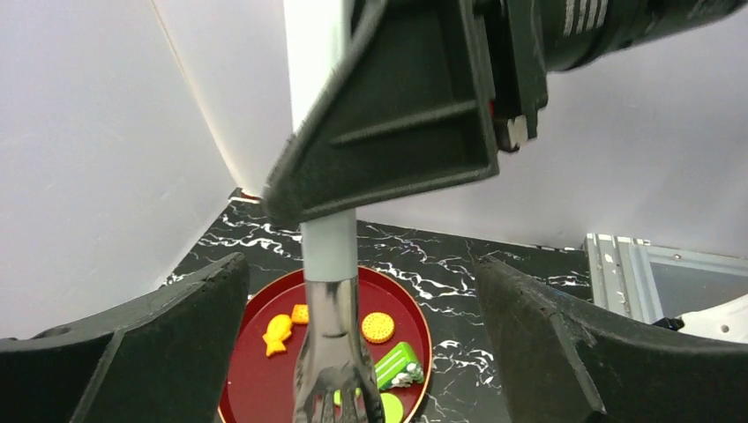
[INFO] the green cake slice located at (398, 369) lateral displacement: Right 4.2 cm
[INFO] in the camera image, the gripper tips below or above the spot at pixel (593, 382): Above
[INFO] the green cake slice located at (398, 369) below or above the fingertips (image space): Below
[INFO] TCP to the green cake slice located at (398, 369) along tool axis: 7.8 cm
